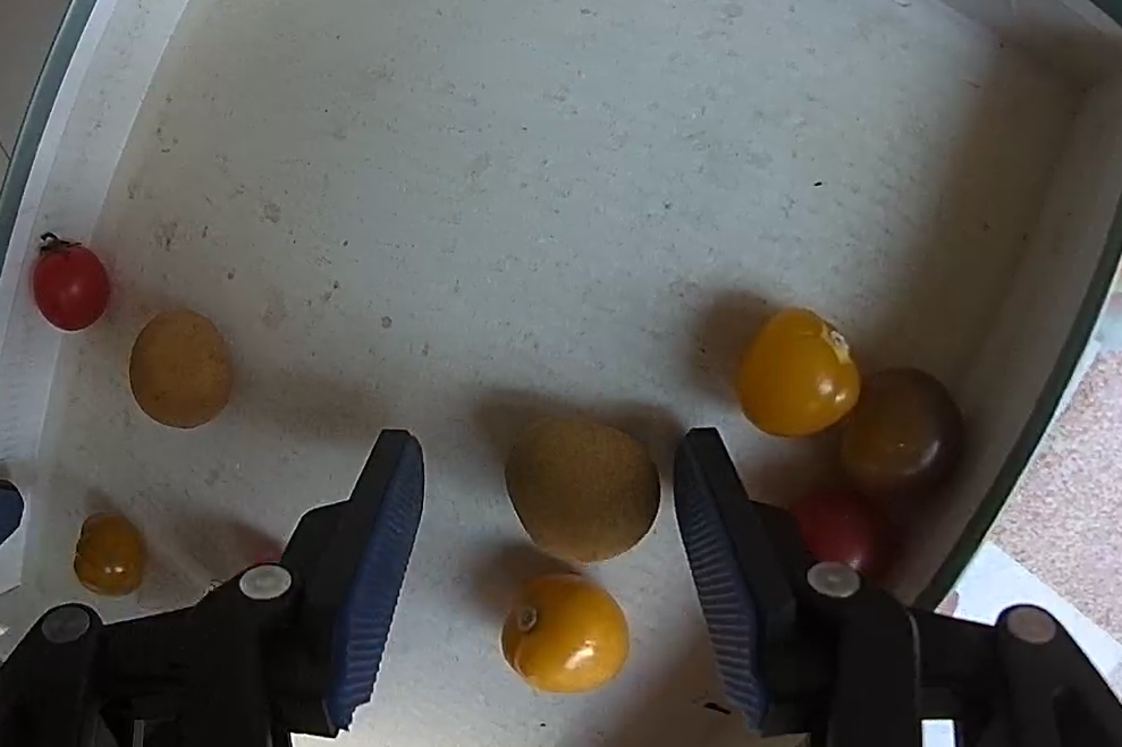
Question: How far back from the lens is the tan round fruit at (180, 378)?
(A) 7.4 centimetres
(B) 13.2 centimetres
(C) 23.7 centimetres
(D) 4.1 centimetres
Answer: (B) 13.2 centimetres

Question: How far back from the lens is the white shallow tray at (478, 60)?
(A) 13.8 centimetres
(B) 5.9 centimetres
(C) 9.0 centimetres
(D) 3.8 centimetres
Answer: (A) 13.8 centimetres

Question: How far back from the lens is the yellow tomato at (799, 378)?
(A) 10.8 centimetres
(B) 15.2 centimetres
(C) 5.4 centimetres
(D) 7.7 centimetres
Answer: (A) 10.8 centimetres

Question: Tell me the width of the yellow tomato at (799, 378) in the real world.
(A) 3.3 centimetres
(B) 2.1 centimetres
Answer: (B) 2.1 centimetres

